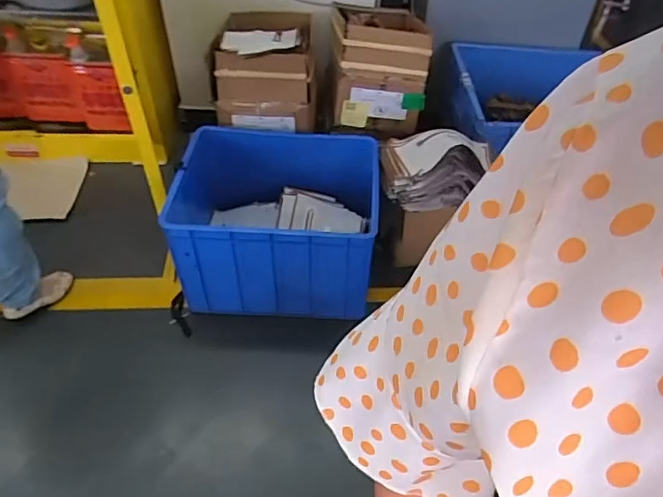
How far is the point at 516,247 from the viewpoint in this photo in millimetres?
182

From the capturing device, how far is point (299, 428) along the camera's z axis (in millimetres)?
1400

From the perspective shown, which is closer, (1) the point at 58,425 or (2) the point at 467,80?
(1) the point at 58,425

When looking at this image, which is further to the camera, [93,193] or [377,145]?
[93,193]

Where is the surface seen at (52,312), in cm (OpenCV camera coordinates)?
(-81.7, 18.8, 157.2)

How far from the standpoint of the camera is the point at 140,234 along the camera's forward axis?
187.3 centimetres

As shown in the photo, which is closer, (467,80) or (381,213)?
(381,213)

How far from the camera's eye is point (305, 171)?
168.8 cm

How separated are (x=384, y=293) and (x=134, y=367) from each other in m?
0.780

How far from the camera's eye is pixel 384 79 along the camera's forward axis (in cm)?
166.3

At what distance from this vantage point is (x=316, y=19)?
1.730 meters

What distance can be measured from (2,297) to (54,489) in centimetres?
54.3

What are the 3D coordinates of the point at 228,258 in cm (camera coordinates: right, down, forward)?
(-28.3, 2.6, 144.3)

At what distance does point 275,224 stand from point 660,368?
154.3 cm

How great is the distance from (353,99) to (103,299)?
1007 mm

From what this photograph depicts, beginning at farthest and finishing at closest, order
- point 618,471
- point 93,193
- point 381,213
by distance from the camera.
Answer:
point 93,193, point 381,213, point 618,471

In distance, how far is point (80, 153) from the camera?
1.991 m

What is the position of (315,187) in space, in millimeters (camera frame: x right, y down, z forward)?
(-53, -207, 1755)

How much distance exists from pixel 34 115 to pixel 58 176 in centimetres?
26.2

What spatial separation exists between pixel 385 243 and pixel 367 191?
200 mm

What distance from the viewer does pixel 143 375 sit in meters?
1.532

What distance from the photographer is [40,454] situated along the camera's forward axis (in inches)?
57.42

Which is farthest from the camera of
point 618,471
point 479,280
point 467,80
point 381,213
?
point 467,80
